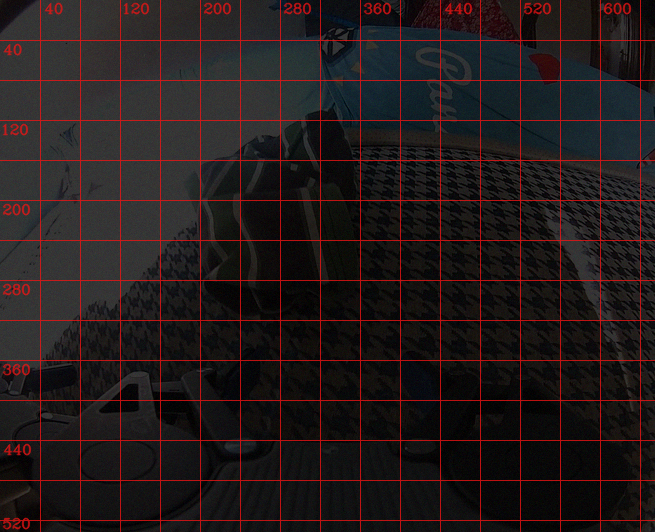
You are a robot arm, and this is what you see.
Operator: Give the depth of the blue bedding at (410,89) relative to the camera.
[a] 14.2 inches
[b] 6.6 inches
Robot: a
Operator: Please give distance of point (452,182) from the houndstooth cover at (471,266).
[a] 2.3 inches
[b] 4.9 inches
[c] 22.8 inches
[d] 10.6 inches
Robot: b
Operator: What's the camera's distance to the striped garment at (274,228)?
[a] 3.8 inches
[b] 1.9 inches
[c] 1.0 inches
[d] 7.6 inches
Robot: d
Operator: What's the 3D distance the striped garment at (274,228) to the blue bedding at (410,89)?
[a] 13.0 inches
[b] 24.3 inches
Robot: a
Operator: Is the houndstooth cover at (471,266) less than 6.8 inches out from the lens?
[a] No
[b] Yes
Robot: a
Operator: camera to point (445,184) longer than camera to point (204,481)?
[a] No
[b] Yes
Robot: b
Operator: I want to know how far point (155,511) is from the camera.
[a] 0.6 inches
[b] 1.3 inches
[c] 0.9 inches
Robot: b
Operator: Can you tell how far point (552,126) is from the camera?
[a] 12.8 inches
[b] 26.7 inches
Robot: a
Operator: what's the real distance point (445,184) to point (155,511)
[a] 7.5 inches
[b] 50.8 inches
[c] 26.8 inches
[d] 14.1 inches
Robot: d
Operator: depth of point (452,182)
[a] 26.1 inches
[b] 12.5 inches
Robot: b
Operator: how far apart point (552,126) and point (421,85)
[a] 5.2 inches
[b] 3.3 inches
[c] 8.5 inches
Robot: c
